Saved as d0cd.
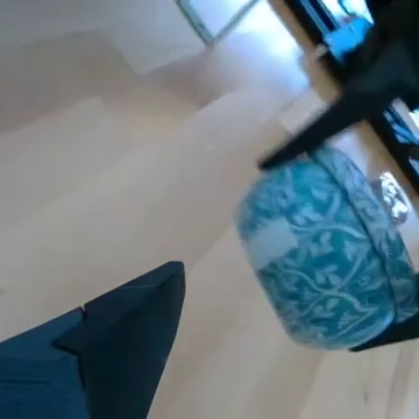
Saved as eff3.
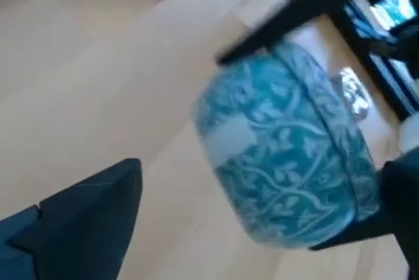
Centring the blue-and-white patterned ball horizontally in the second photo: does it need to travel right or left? left
